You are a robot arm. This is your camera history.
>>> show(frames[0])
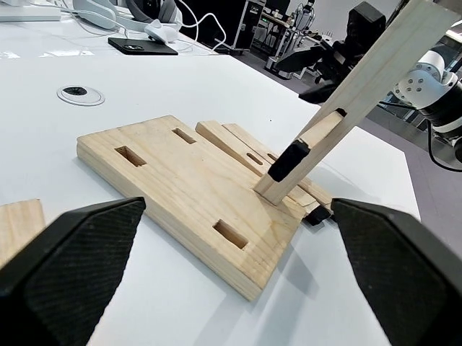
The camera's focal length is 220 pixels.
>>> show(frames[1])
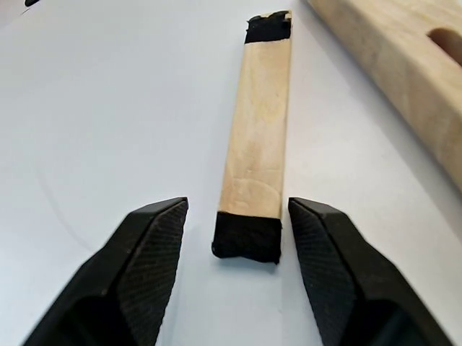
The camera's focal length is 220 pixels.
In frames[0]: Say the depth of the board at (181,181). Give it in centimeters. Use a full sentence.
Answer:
The board at (181,181) is at a depth of 23.3 centimeters.
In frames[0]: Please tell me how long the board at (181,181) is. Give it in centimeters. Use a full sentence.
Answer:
The longest visible dimension of the board at (181,181) is 23.2 centimeters.
